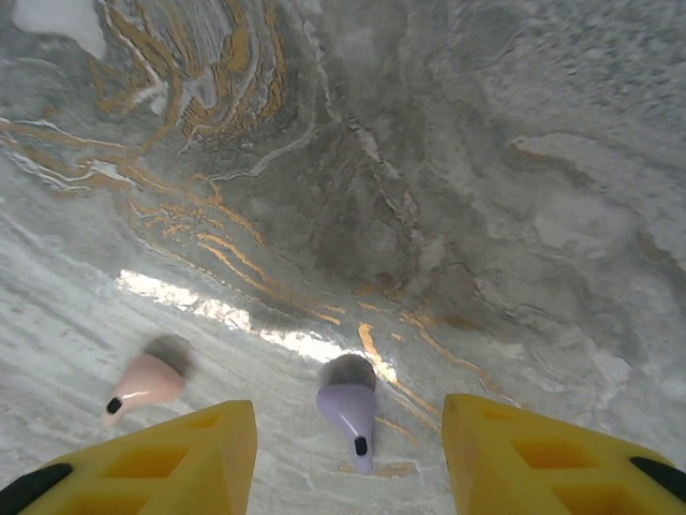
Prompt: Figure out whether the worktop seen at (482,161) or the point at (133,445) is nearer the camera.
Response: The point at (133,445) is nearer the lens.

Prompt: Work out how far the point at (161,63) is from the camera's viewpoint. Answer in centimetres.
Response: Somewhere near 9.7 centimetres.

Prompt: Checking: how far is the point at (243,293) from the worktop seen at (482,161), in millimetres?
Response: Roughly 70 millimetres in a straight line.

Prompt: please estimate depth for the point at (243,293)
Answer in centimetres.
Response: Approximately 11.4 centimetres.

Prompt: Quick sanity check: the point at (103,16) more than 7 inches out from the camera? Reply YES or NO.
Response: NO

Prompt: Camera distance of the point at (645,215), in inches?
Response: 4.0 inches.

